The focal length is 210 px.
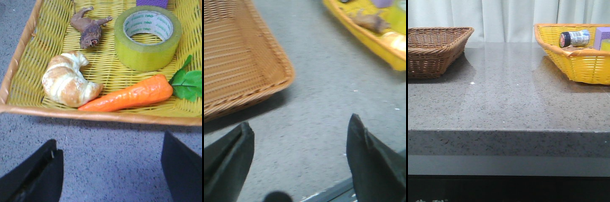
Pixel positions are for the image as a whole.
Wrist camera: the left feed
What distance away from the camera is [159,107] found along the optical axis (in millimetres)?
320

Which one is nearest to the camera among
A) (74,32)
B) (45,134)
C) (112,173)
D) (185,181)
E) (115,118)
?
(185,181)

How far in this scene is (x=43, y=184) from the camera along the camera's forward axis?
0.09 meters

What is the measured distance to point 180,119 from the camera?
254 millimetres

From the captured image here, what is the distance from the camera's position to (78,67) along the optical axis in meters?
0.34

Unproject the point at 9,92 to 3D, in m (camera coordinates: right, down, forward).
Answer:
(-0.125, -0.011, 0.290)

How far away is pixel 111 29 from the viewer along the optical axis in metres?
0.41

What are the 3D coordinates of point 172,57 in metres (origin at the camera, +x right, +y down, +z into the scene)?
(0.121, -0.074, 0.347)

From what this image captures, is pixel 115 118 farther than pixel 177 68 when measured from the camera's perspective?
No

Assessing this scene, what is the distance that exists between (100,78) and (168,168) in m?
0.26

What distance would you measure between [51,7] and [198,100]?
31.1 centimetres

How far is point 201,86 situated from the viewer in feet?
0.92

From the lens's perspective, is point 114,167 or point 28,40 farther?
point 28,40

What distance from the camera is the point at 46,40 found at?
0.38 metres

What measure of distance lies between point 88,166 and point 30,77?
0.16 metres

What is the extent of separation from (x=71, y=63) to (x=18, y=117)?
124mm

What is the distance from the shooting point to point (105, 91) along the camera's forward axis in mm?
342
